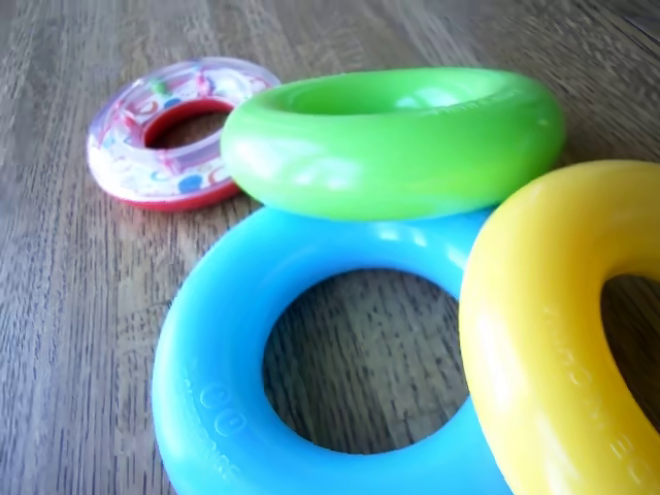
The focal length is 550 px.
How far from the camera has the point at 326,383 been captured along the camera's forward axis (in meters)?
0.157

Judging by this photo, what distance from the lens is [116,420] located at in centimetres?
16.4

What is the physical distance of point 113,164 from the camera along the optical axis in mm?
224

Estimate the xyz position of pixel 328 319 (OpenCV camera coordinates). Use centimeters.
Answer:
(0.1, 2.6, 17.2)

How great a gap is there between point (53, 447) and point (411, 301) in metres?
0.115

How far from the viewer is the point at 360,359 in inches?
6.29

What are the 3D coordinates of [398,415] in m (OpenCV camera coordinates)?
(0.019, 0.047, 0.146)

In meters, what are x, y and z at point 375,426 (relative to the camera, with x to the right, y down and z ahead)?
(0.013, 0.050, 0.145)

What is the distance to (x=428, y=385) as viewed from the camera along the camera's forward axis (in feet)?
0.490

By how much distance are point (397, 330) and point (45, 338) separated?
0.123 metres

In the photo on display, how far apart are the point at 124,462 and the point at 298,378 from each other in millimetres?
53

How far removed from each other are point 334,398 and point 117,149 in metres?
0.142

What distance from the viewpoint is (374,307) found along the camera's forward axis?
171 mm

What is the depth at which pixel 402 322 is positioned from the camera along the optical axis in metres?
0.165

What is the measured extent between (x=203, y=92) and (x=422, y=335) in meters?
0.158

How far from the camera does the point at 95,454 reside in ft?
0.516

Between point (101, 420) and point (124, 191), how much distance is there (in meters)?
0.091

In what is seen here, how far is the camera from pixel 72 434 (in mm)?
164
